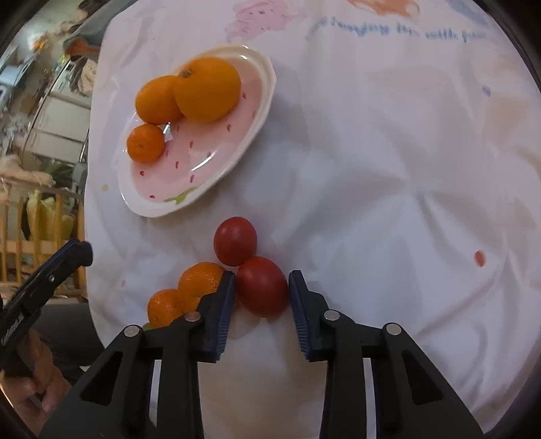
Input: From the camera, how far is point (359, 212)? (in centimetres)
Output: Around 11.4 centimetres.
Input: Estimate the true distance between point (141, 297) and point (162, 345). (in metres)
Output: Best guess: 0.152 metres.
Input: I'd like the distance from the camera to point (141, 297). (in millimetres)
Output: Looks like 179 millimetres.
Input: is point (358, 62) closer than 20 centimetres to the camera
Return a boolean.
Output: True
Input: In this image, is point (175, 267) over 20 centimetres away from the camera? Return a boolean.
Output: False
